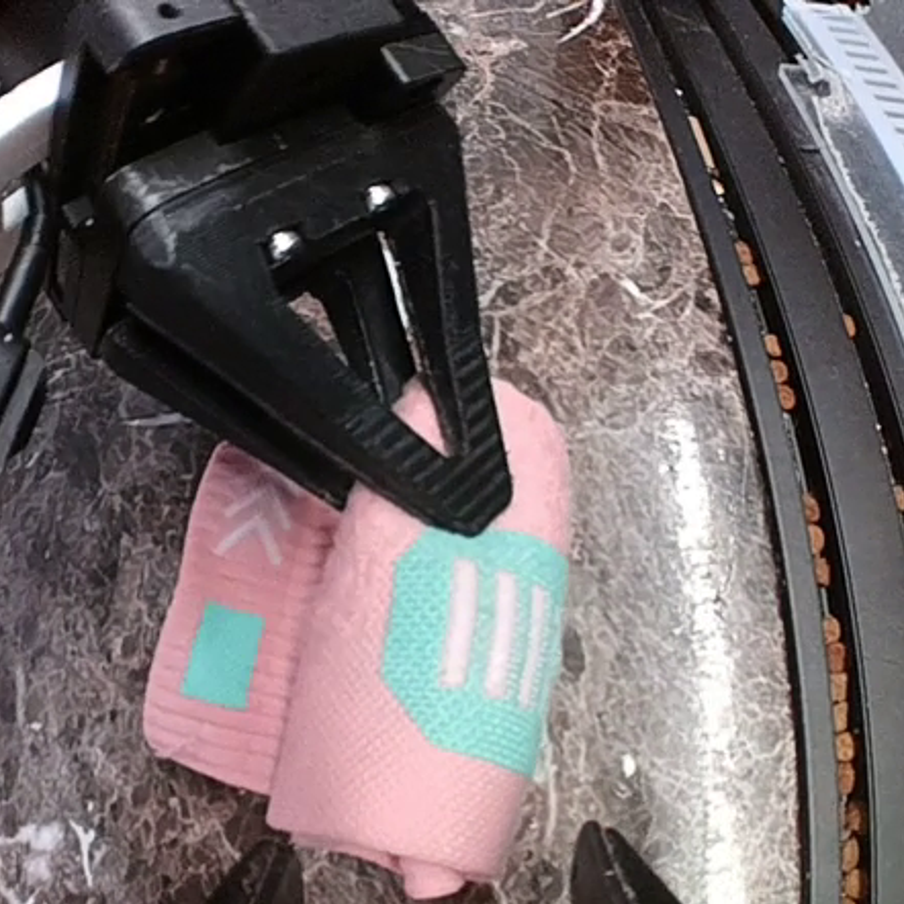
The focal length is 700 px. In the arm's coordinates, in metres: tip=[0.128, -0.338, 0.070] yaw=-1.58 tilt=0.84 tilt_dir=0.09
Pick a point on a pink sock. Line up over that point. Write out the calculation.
Pink sock: pixel (258, 543)
Going straight down, the gripper lands at: (446, 850)
Gap right in the picture: about -0.044 m
Gap up in the picture: about 0.065 m
Picture right, in the arm's axes = (cos(yaw), sin(yaw)) = (cos(-1.58), sin(-1.58)) = (-0.009, -1.000)
Picture up, in the arm's axes = (-sin(yaw), cos(yaw)) = (1.000, -0.009)
Move = gap right * picture right + gap up * picture up = -0.044 * (-0.009, -1.000) + 0.065 * (1.000, -0.009) = (0.065, 0.043) m
Target = tip + move = (0.128, -0.338) + (0.065, 0.043) = (0.193, -0.295) m
Distance to move = sqrt(0.065^2 + 0.043^2) = 0.078 m
Lined up already (within 0.02 m)? 0.078 >= 0.02, so no
